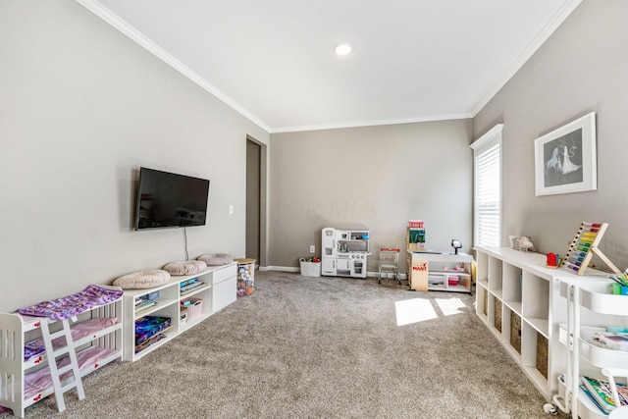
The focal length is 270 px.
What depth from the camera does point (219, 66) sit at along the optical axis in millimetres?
2787

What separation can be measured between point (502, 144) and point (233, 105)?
3366mm

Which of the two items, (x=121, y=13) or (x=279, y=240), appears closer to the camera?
(x=121, y=13)

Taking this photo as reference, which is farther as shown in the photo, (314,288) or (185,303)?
(314,288)

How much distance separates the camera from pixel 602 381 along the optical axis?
1429mm

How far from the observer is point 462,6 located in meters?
1.94

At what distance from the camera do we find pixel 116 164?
215 centimetres

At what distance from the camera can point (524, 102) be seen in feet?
8.30

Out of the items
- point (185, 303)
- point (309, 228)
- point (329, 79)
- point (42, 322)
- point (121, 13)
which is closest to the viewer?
point (42, 322)

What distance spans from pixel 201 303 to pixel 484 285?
2.83 meters

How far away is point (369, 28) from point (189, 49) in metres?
1.63

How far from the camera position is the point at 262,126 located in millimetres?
4609

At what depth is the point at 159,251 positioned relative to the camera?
2.57m

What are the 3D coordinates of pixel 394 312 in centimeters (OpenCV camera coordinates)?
(87, 111, 290)

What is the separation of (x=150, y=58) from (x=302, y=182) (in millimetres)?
2818

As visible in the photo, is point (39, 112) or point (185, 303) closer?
point (39, 112)

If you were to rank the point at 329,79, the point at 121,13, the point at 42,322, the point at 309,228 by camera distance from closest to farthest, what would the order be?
1. the point at 42,322
2. the point at 121,13
3. the point at 329,79
4. the point at 309,228

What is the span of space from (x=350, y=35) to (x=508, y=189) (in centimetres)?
226

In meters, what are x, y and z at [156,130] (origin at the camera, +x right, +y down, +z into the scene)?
(-1.47, -0.73, 2.52)

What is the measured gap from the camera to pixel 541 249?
2277mm

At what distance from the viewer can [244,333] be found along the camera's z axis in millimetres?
2367

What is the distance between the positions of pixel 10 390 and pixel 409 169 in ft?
15.0

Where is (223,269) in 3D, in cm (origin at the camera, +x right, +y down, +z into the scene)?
(-100, 66, 297)
